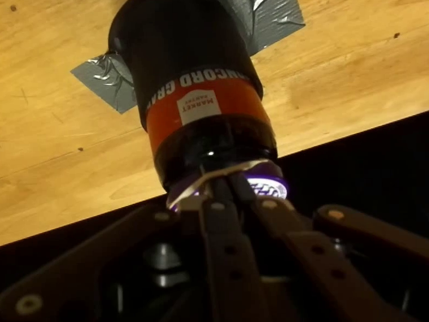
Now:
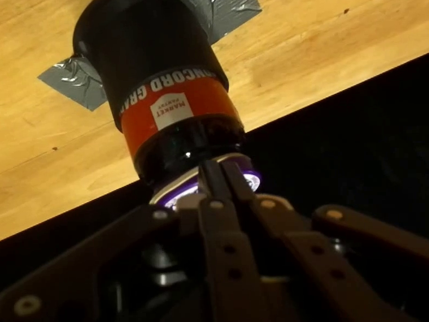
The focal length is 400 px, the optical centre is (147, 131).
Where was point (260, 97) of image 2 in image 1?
[296, 120]
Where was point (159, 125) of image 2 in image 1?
[184, 120]
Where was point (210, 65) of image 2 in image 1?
[244, 69]
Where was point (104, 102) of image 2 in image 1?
[134, 105]
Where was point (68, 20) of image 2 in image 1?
[106, 14]
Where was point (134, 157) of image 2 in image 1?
[155, 153]
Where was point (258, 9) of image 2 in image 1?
[301, 23]
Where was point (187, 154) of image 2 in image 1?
[210, 153]
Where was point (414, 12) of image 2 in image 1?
out of view
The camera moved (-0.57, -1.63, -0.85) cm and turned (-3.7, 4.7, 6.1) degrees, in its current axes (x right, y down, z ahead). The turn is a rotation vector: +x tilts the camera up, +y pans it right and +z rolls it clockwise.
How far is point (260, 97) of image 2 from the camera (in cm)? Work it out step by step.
In image 1: (296, 120)
Lens distortion: small
Corrected for the turn = (296, 120) rotated by (3.7, -4.7, -6.1) degrees = (257, 81)
Disparity in y = 81 − 97 = -16 px
Pixels from centre = 81 − 131 = -50 px
Depth = (focal length × move down − pixels from centre × move ahead) / disparity = (400 × (-1.63) − (-50) × (-0.85)) / (-16) = (-652 − 42.5) / (-16) = -694.5 / (-16) = 43.4 cm
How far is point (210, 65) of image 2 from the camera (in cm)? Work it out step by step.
In image 1: (244, 69)
Lens distortion: small
Corrected for the turn = (244, 69) rotated by (3.7, -4.7, -6.1) degrees = (202, 35)
Disparity in y = 35 − 65 = -30 px
Pixels from centre = 35 − 131 = -96 px
Depth = (focal length × move down − pixels from centre × move ahead) / disparity = (400 × (-1.63) − (-96) × (-0.85)) / (-30) = (-652 − 81.6) / (-30) = -733.6 / (-30) = 24.5 cm
